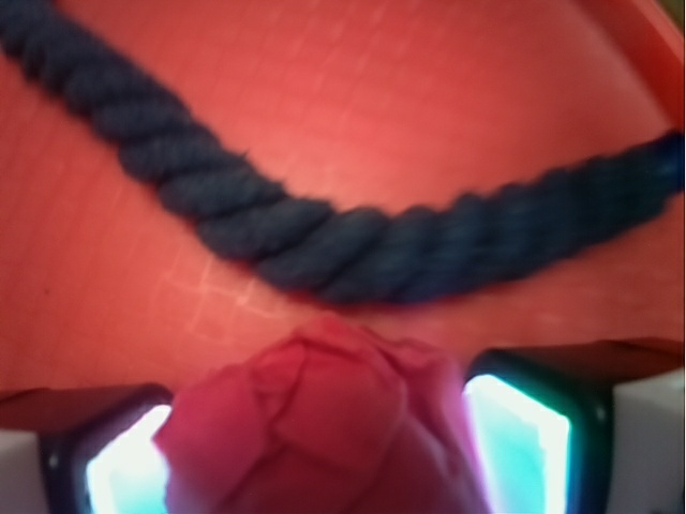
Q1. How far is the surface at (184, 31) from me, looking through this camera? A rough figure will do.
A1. 0.09 m

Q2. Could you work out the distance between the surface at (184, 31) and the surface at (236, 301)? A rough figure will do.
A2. 0.07 m

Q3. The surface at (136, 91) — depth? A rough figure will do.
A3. 0.08 m

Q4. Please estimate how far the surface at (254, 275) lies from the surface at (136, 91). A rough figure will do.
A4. 0.05 m

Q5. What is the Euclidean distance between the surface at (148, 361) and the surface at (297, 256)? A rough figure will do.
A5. 0.04 m

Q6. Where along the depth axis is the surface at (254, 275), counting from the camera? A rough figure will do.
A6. 0.08 m

